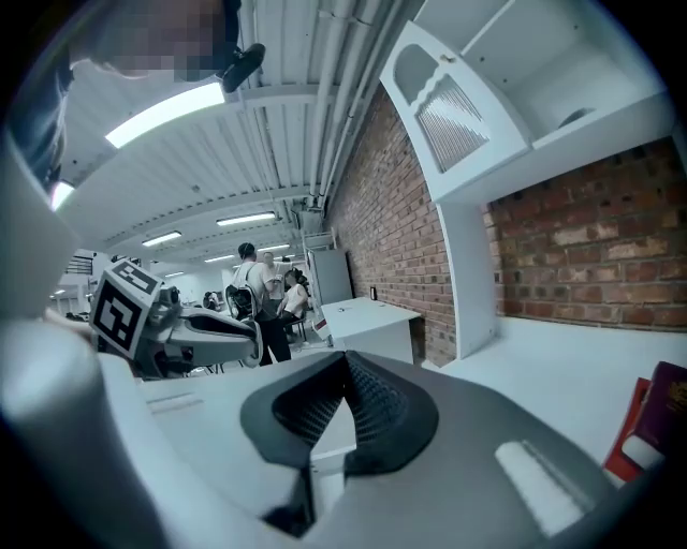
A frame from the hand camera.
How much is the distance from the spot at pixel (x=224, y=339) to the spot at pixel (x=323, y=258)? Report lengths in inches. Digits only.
90.6
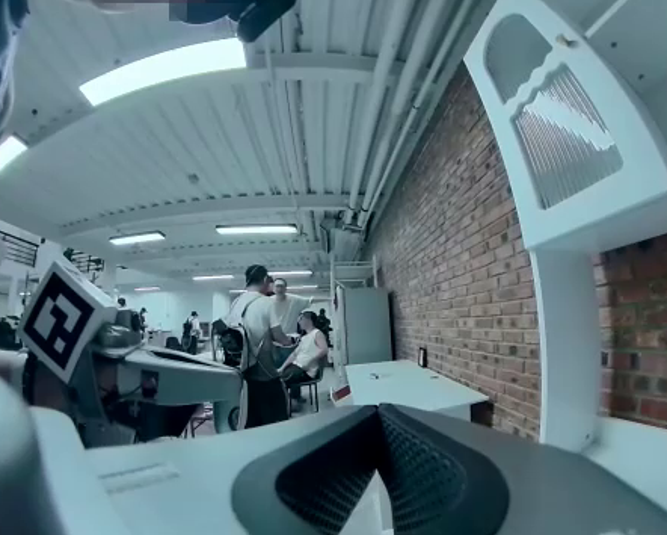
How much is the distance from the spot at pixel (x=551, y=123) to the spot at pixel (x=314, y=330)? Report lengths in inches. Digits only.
112.2
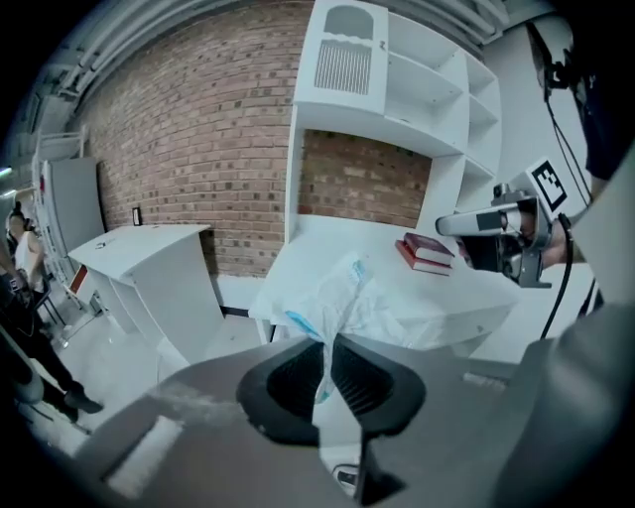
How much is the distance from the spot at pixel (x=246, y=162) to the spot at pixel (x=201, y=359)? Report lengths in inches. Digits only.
47.6
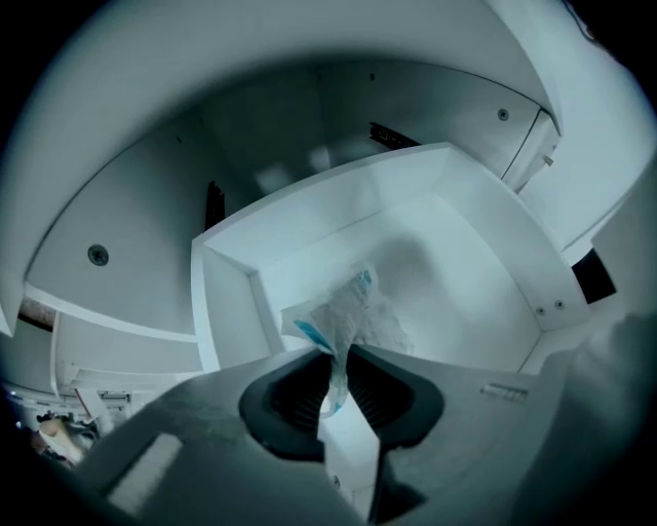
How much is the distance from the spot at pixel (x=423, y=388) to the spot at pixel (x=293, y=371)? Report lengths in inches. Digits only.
2.3
